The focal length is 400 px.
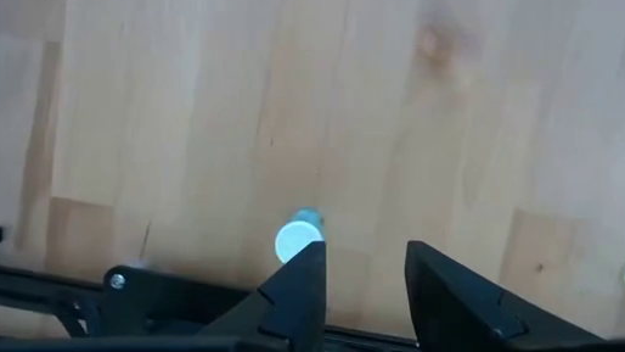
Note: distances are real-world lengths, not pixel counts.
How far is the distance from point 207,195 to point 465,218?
18.5cm

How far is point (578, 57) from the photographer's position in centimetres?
26.4

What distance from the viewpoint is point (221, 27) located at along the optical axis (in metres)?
0.274

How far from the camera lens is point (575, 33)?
263mm

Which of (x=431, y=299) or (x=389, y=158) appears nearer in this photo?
(x=431, y=299)

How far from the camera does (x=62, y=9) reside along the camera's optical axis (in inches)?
10.96

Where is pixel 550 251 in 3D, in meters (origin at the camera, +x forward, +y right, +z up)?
(0.276, 0.173, -0.055)

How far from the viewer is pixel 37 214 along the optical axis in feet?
0.956

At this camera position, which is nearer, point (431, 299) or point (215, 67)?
point (431, 299)

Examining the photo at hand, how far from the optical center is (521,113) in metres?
0.269

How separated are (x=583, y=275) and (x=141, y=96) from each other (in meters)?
0.343

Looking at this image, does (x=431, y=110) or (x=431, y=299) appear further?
(x=431, y=110)

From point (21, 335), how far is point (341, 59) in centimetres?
31.0

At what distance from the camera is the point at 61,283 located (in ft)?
0.939

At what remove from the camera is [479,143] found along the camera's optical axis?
0.272 m

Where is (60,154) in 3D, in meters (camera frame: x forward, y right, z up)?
(0.287, -0.180, 0.015)

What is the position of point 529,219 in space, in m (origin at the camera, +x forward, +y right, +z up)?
(0.275, 0.156, -0.031)

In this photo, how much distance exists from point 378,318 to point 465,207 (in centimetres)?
10.3

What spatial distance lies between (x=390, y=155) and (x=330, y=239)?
0.074 m

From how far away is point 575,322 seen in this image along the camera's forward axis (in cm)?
27.9

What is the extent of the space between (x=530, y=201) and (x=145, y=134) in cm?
27.8
